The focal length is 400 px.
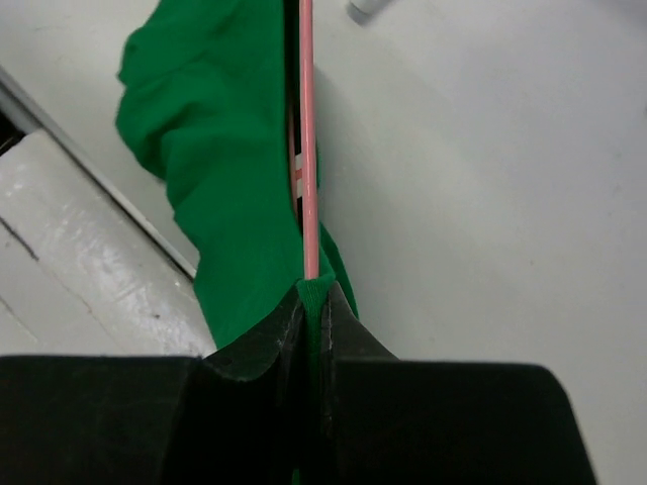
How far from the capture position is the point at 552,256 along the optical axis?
1.336 ft

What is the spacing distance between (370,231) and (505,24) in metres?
0.278

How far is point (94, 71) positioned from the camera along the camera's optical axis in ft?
1.393

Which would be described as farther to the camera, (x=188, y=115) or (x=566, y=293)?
(x=566, y=293)

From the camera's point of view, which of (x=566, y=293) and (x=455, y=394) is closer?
(x=455, y=394)

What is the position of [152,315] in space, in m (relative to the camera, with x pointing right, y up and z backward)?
(-0.179, -0.076, -0.392)

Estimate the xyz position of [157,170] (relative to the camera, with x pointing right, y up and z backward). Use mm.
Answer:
(-177, 70, -399)

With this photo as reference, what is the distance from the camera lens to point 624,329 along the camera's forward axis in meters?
0.399

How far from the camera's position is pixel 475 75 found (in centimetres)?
42.8

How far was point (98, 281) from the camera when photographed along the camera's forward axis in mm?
396

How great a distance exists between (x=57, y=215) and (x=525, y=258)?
484mm

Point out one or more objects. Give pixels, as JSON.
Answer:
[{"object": "pink hanger", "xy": [308, 152]}]

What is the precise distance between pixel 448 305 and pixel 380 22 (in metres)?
0.315

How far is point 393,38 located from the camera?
432mm

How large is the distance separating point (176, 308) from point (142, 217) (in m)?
0.101

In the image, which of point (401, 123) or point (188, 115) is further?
point (401, 123)

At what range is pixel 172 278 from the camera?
397 millimetres

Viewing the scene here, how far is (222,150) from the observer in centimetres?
32.4
